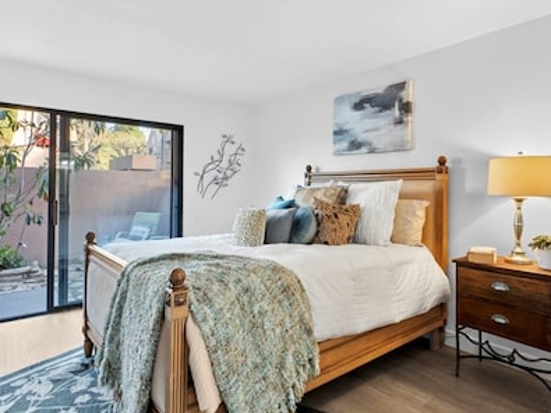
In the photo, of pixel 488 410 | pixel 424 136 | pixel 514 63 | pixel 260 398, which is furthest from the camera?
pixel 424 136

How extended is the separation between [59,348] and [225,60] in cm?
266

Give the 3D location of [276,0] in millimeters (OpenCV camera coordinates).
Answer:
(13, -1262, 2272)

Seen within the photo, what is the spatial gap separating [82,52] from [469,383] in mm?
3797

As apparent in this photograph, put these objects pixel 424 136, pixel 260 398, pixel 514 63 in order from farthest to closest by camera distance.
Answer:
pixel 424 136, pixel 514 63, pixel 260 398

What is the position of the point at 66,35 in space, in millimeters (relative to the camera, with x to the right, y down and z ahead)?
(-1542, -1272, 2849)

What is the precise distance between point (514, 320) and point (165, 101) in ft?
13.0

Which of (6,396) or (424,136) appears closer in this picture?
(6,396)

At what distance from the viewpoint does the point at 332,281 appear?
208cm

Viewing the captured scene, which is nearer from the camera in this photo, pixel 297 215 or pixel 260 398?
pixel 260 398

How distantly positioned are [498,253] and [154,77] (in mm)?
3501

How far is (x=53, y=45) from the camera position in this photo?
3047mm

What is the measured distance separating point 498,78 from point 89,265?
317cm

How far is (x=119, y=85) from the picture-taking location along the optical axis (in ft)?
13.3

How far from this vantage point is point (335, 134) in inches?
152

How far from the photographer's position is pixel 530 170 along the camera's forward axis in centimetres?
213

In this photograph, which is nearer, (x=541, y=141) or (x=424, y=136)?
(x=541, y=141)

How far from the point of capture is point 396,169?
3278 mm

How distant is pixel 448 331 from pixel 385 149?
159cm

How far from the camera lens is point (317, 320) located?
197 centimetres

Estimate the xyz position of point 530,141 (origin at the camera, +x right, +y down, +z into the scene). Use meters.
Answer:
(1.74, -0.44, 2.46)

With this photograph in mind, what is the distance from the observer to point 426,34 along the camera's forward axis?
2.69 m

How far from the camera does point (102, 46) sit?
10.0ft
